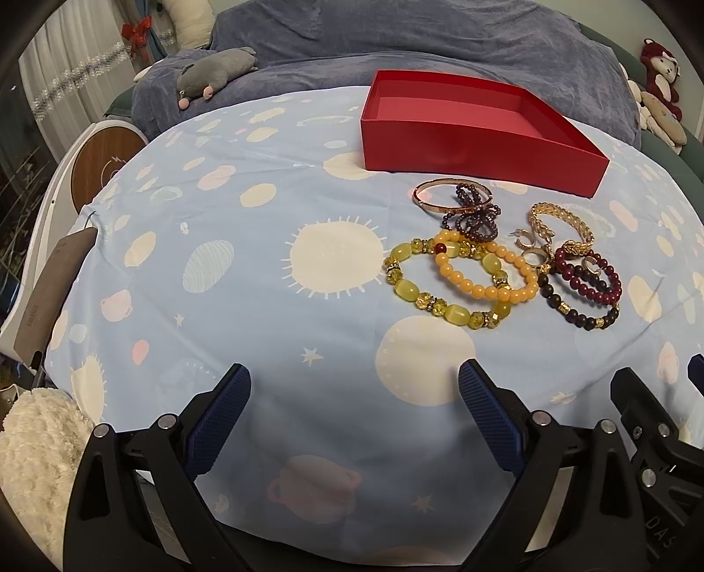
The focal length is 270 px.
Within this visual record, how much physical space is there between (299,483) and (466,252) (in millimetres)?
159

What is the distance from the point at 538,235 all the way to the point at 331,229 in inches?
6.12

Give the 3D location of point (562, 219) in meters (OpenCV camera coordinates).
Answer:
(0.178, -0.056, 0.174)

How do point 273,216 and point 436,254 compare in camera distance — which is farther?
point 273,216

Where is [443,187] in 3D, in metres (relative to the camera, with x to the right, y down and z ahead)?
(0.074, -0.080, 0.202)

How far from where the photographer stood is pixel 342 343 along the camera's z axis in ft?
0.449

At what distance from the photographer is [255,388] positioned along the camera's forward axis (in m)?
0.126

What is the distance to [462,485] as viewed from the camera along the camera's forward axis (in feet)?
0.289

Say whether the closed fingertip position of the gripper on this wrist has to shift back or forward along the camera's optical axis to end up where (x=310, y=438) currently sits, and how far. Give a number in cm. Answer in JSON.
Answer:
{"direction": "back", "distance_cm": 2.1}

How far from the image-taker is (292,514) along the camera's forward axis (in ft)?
0.283

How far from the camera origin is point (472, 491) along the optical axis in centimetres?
8.5

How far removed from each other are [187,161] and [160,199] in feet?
0.294

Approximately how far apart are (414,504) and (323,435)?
0.175ft

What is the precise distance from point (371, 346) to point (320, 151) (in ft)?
0.695

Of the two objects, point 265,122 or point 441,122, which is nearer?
point 441,122

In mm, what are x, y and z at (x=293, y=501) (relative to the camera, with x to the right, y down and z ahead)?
(-26, 96, 90)

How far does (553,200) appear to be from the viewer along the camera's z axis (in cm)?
18.7

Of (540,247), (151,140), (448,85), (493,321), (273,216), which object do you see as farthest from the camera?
(151,140)

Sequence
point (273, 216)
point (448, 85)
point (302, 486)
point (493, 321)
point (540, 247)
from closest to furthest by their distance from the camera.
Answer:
point (302, 486) < point (493, 321) < point (540, 247) < point (273, 216) < point (448, 85)

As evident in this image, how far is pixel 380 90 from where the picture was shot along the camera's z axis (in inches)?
13.38

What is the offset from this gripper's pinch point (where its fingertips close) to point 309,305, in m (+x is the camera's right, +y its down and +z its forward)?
(-0.024, -0.024, 0.021)

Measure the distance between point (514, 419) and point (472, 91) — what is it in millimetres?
443

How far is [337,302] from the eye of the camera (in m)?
0.151

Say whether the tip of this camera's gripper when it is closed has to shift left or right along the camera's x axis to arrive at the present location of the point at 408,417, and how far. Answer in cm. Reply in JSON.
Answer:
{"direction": "right", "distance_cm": 2.6}

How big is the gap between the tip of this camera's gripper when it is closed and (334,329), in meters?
0.019

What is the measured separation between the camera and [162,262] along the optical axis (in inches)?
7.37

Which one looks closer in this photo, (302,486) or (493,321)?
(302,486)
